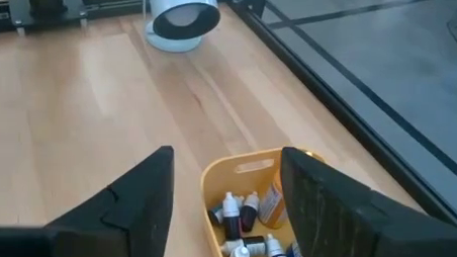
Side of the dark-bodied dropper vial at x=230, y=204 the gripper is on (as seen in the image): left
Looking at the gripper, you'd find the small vial at x=250, y=206 off to the right in this shot.
